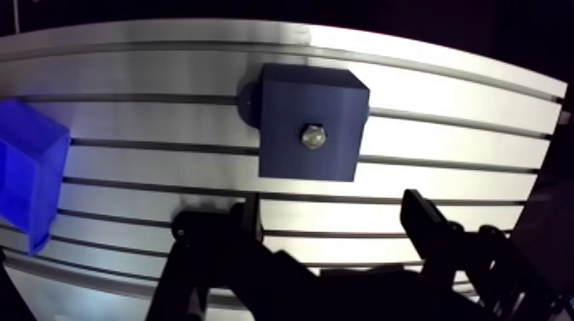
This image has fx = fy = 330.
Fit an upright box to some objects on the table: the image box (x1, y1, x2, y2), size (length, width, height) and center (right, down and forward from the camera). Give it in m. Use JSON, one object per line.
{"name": "dark blue block", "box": [259, 64, 369, 181], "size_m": [0.075, 0.073, 0.071], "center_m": [0.017, -0.037, 0.262]}

